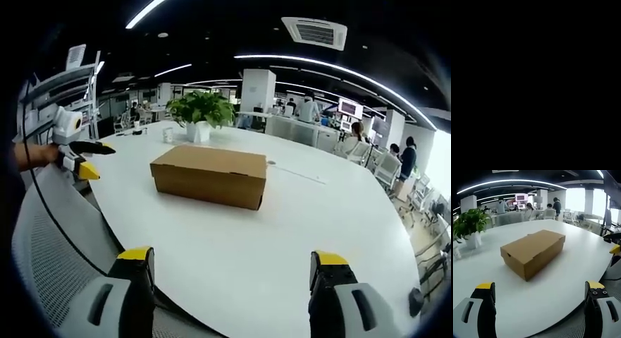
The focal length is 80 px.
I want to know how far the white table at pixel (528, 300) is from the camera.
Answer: Around 8.5 inches
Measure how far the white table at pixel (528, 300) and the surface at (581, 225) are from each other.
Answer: Around 183.4 inches
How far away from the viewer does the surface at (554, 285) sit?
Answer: Around 10.3 inches
